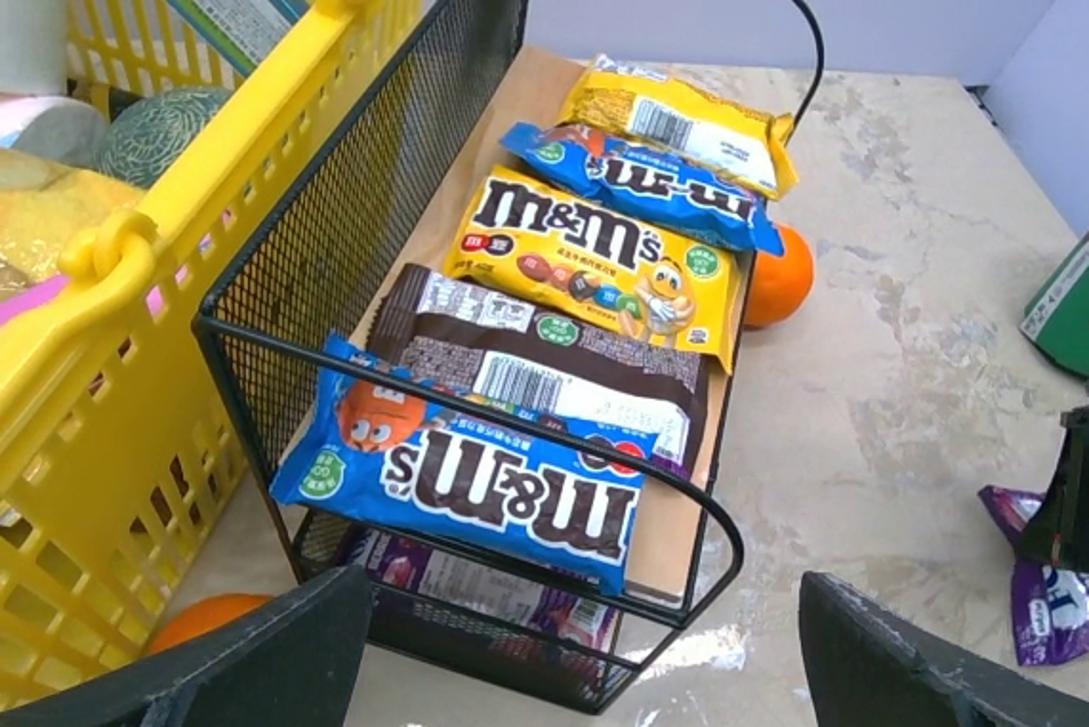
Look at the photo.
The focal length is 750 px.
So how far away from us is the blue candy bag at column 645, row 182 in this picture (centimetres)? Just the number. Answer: 34
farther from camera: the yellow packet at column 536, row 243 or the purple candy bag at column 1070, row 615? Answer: purple candy bag
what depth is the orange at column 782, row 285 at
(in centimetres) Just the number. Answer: 52
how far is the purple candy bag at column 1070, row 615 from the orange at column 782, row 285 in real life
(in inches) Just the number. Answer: 12
